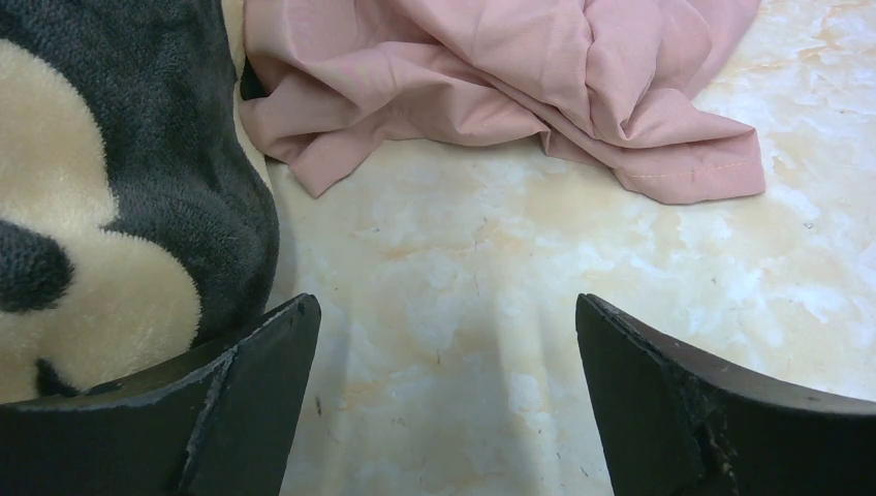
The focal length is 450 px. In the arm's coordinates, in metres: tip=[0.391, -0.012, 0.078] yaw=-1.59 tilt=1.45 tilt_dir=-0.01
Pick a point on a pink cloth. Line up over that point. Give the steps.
Pink cloth: pixel (496, 83)
Spot straight below the gripper: (454, 365)
Error right in the image ≈ 0.025 m
Error up in the image ≈ 0.124 m
Image right, in the arm's axes = (cos(yaw), sin(yaw)) = (cos(-1.59), sin(-1.59)) = (-0.019, -1.000)
Image up, in the arm's axes = (-sin(yaw), cos(yaw)) = (1.000, -0.019)
Move = error right · image right + error up · image up = 0.025 · (-0.019, -1.000) + 0.124 · (1.000, -0.019) = (0.124, -0.027) m
Target = tip + move = (0.391, -0.012) + (0.124, -0.027) = (0.515, -0.039) m
Length of the move = √(0.124² + (-0.027)²) = 0.127 m
Lined up already (within 0.02 m)? 0.127 ≥ 0.02, so no
